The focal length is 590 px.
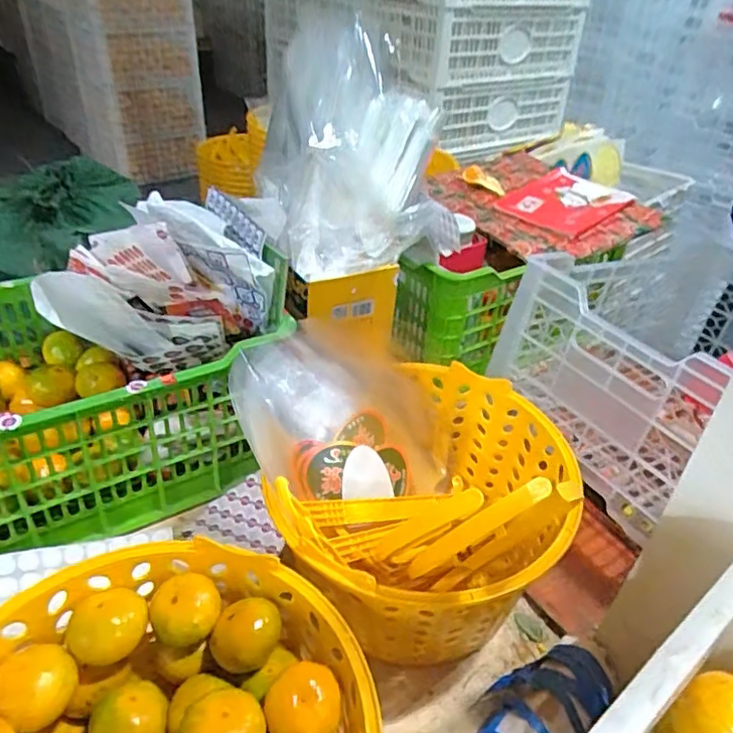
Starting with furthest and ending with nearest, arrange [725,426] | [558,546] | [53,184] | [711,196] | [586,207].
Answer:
[711,196]
[53,184]
[586,207]
[558,546]
[725,426]

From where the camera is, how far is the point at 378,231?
2.500 ft

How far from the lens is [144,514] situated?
80.7 cm

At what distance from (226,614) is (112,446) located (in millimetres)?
328

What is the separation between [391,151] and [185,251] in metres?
0.31

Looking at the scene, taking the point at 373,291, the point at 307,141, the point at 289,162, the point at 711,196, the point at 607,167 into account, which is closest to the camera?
the point at 307,141

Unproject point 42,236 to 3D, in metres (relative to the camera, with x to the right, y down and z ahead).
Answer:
(-0.904, -0.364, 1.657)

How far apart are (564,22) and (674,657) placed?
196.7cm

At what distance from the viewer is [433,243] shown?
0.97 metres

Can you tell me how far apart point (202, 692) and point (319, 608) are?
0.11 metres

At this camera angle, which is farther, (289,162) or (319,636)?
(289,162)

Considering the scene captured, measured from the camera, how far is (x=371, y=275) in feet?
2.71

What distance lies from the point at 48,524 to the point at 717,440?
2.403 feet

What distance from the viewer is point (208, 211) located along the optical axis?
32.08 inches

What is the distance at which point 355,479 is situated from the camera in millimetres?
751

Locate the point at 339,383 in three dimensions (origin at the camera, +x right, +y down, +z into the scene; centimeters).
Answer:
(-3.4, 2.1, 76.4)

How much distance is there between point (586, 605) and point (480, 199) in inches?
30.52

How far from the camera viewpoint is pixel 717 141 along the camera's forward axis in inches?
87.48

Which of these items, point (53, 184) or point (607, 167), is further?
point (53, 184)

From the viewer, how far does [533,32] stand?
1.78m

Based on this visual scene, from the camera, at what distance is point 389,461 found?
80.2 cm

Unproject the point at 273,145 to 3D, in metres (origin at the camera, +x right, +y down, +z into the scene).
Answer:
(-0.117, -0.277, 0.743)

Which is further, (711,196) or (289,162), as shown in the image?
(711,196)
